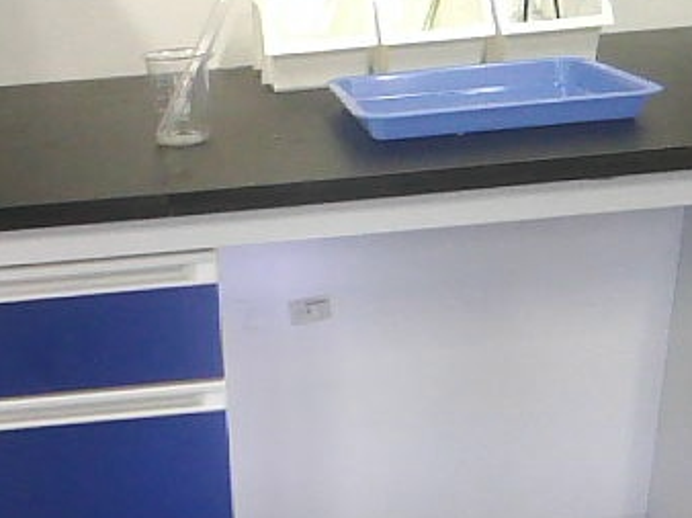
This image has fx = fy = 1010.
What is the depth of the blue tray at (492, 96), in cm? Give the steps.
True size: about 32.3 cm
Edges: (349, 110), (655, 82)
Apparent size = sqrt((655 - 349)^2 + (110 - 82)^2) = 307 px
Depth = focal length * true size / apparent size = 1010 * 32.3 / 307 = 106.3 cm
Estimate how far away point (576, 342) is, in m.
1.452
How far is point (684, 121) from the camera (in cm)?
105.2
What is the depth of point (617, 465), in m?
1.539
